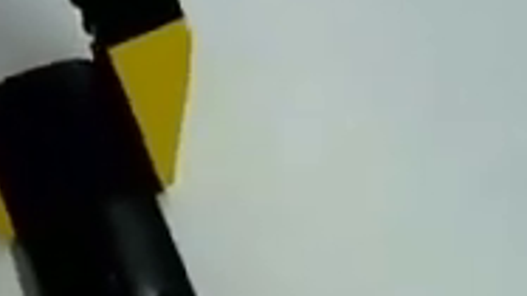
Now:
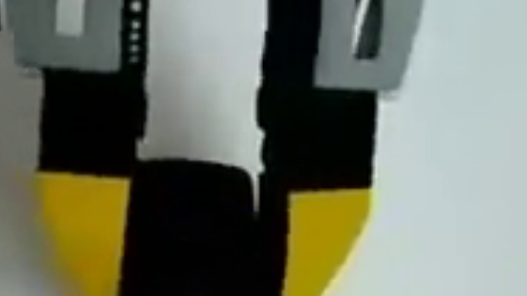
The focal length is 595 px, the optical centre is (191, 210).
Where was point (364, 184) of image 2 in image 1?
[175, 17]
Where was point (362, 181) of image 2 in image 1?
[171, 15]
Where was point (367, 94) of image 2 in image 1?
out of view
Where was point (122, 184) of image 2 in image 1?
out of view
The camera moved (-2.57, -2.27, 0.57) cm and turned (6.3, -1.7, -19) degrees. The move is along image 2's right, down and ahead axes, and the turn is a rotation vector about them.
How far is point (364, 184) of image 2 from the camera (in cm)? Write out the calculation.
Match in image 1: (175, 17)
Lens distortion: too large to triangulate
Depth ≈ 13.5 cm
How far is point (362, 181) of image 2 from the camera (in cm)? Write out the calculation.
Match in image 1: (171, 15)
Lens distortion: too large to triangulate
Depth ≈ 13.5 cm
